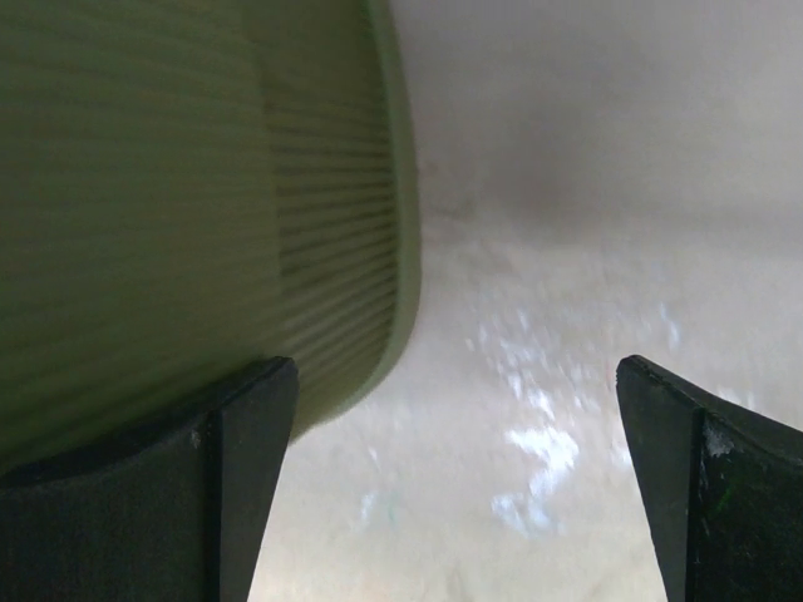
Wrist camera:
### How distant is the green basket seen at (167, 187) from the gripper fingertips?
8.1cm.

